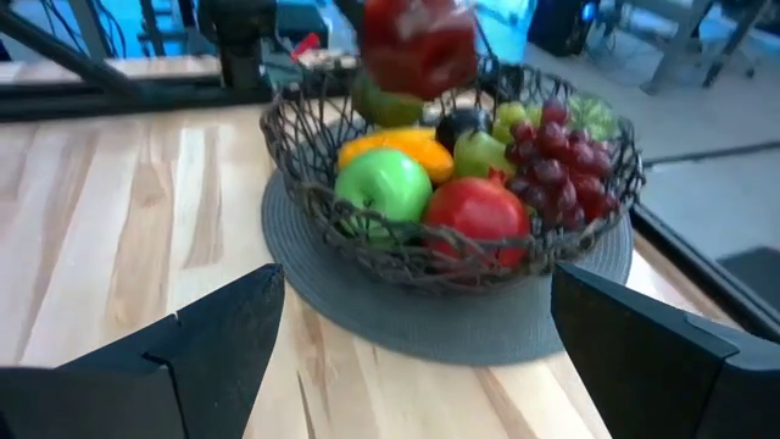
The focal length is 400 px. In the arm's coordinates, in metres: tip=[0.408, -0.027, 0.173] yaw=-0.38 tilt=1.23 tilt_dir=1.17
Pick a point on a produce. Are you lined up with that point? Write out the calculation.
Produce: at (412, 140)
Going straight down, the gripper lands: below the picture
Offset right in the picture ≈ 0.019 m
Offset up in the picture ≈ 0.273 m
Picture right, in the arm's axes = (cos(yaw), sin(yaw)) = (cos(-0.38), sin(-0.38)) = (0.929, -0.371)
Picture up, in the arm's axes = (-sin(yaw), cos(yaw)) = (0.371, 0.929)
Move = offset right * picture right + offset up * picture up = 0.019 * (0.929, -0.371) + 0.273 * (0.371, 0.929) = (0.119, 0.247) m
Goal = tip + move = (0.408, -0.027) + (0.119, 0.247) = (0.527, 0.220) m
Length of the move = sqrt(0.119^2 + 0.247^2) = 0.274 m
Lined up (within 0.02 m)? 0.274 >= 0.02, so no
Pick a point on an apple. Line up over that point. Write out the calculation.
Apple: at (383, 182)
Going straight down, the gripper lands: below the picture
Offset right in the picture ≈ -0.009 m
Offset up in the picture ≈ 0.176 m
Picture right, in the arm's axes = (cos(yaw), sin(yaw)) = (cos(-0.38), sin(-0.38)) = (0.929, -0.371)
Picture up, in the arm's axes = (-sin(yaw), cos(yaw)) = (0.371, 0.929)
Move = offset right * picture right + offset up * picture up = -0.009 * (0.929, -0.371) + 0.176 * (0.371, 0.929) = (0.057, 0.167) m
Goal = tip + move = (0.408, -0.027) + (0.057, 0.167) = (0.465, 0.140) m
Length of the move = sqrt(0.057^2 + 0.167^2) = 0.176 m
Already lined up (within 0.02 m)? 0.176 >= 0.02, so no
